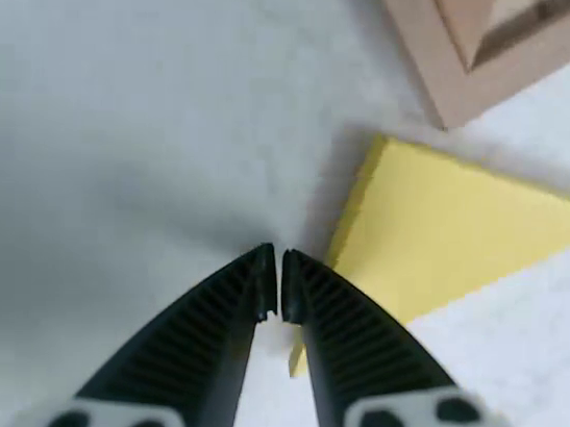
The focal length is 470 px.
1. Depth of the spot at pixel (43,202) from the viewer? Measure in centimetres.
12
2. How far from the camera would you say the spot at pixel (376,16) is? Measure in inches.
4
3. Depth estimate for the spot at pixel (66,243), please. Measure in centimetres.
12
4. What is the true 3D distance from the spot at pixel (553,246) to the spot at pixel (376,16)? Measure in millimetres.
75
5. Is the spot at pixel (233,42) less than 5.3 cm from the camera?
No
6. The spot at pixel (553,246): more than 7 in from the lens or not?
No
